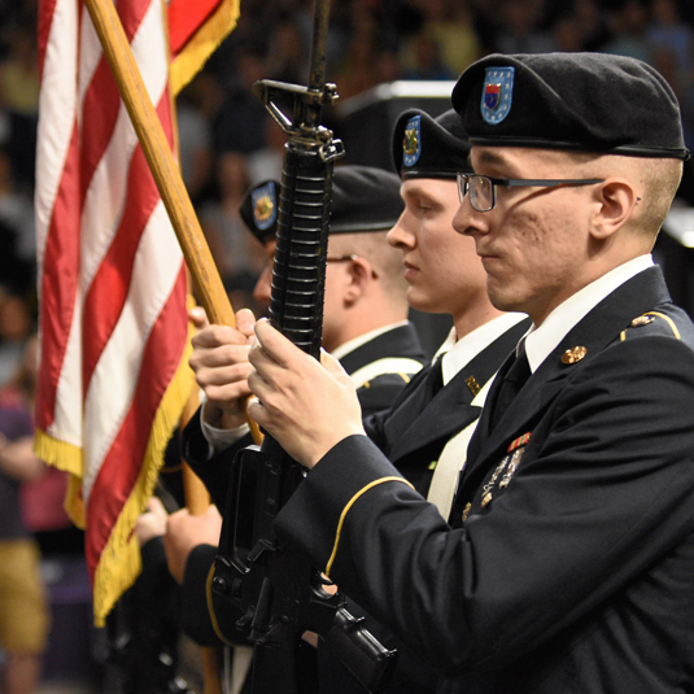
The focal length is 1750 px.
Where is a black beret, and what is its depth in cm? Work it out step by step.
Location: (571, 105)
Endpoints: (452, 92), (680, 118)
Apparent span = √((680 − 452)² + (118 − 92)²) = 229 px
Physical span ≈ 22.6 cm
Depth = focal length × physical span ÷ apparent span = 1750 × 22.6 ÷ 229 = 172.7 cm
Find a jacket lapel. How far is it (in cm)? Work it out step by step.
Location: (558, 372)
Endpoints: (457, 505), (659, 269)
Apparent span = √((659 − 457)² + (505 − 269)²) = 311 px
Physical span ≈ 30.9 cm
Depth = focal length × physical span ÷ apparent span = 1750 × 30.9 ÷ 311 = 173.9 cm
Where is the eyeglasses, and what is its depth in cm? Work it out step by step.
Location: (489, 183)
Endpoints: (459, 191), (603, 179)
Apparent span = √((603 − 459)² + (191 − 179)²) = 144 px
Physical span ≈ 14.6 cm
Depth = focal length × physical span ÷ apparent span = 1750 × 14.6 ÷ 144 = 177.4 cm
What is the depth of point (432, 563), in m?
1.636
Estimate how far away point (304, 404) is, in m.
1.759
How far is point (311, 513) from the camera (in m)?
1.742
